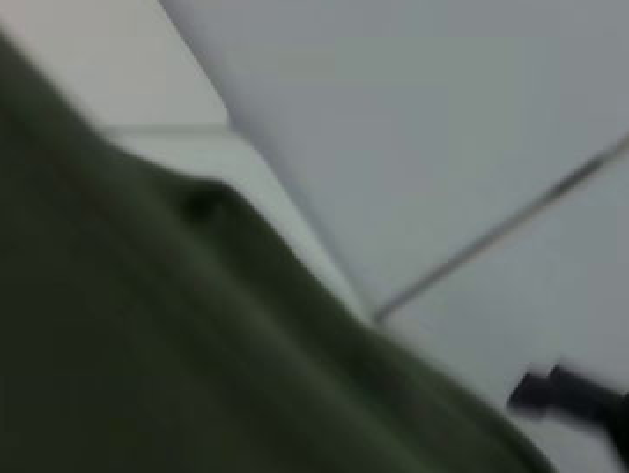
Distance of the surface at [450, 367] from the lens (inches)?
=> Somewhere near 29.2 inches.
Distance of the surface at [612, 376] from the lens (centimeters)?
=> 70.1 centimeters, roughly.
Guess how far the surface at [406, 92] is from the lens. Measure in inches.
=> Estimated at 28.7 inches.
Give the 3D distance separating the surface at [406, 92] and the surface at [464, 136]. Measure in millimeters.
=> Roughly 50 millimeters.
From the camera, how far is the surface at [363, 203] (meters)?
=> 0.750 meters, roughly.
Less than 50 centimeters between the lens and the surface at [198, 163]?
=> no
